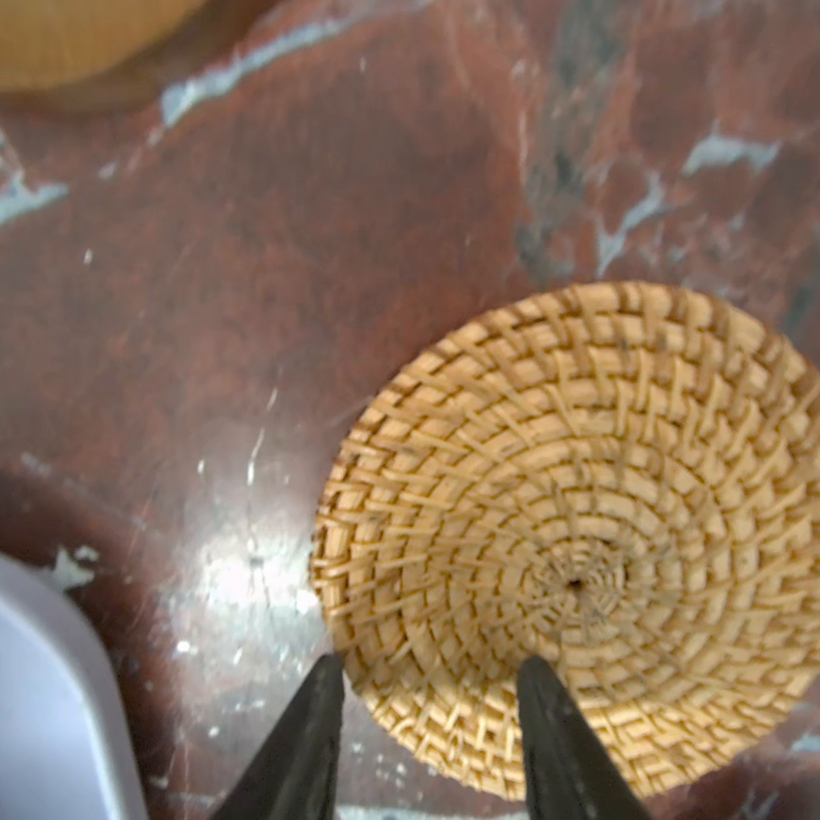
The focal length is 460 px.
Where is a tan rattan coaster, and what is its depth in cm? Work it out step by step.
Location: (598, 493)
Opposite edges: (510, 306), (680, 783)
Apparent size = sqrt((680 - 510)^2 + (783 - 306)^2) = 506 px
Physical size ≈ 10.0 cm
Depth = focal length * physical size / apparent size = 460 * 10.0 / 506 = 9.1 cm
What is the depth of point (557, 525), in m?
0.09
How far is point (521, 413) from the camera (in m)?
0.08
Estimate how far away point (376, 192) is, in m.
0.08
